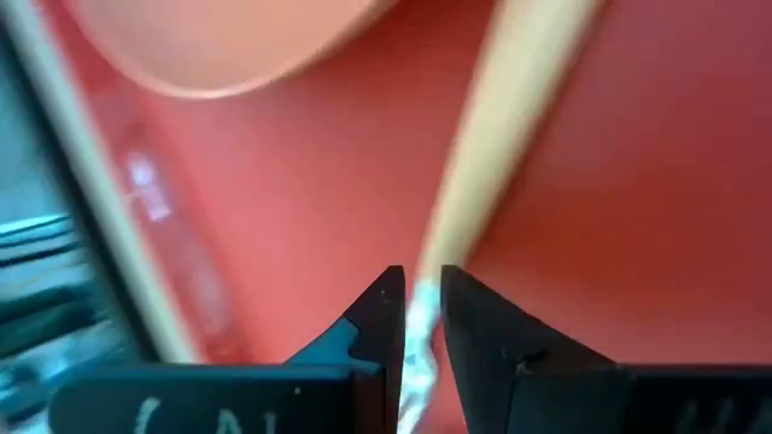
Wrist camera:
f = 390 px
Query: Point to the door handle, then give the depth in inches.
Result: I'd need a view that shows the door handle, and this one doesn't.
